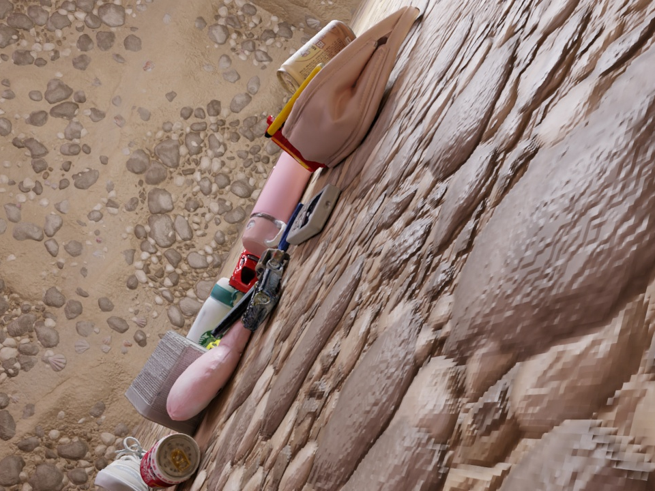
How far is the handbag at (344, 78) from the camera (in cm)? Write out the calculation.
Edge pixels: (413, 7), (304, 158)
Actual size across the view ≈ 24.8 cm
Apparent size = sqrt((413 - 304)^2 + (158 - 7)^2) = 186 px
Focal length ≈ 630 px
Distance = focal length * actual size / apparent size = 630 * 24.8 / 186 = 84.0 cm
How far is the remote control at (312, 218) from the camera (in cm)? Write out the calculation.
Edge pixels: (331, 184), (295, 245)
Actual size across the view ≈ 8.8 cm
Apparent size = sqrt((331 - 295)^2 + (245 - 184)^2) = 71 px
Distance = focal length * actual size / apparent size = 630 * 8.8 / 71 = 78.1 cm
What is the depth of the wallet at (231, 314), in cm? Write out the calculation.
Edge pixels: (254, 288), (212, 336)
Actual size across the view ≈ 8.8 cm
Apparent size = sqrt((254 - 212)^2 + (336 - 288)^2) = 64 px
Distance = focal length * actual size / apparent size = 630 * 8.8 / 64 = 86.6 cm
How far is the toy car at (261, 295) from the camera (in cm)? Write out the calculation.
Edge pixels: (283, 251), (250, 330)
Actual size across the view ≈ 10.4 cm
Apparent size = sqrt((283 - 250)^2 + (330 - 251)^2) = 86 px
Distance = focal length * actual size / apparent size = 630 * 10.4 / 86 = 76.2 cm
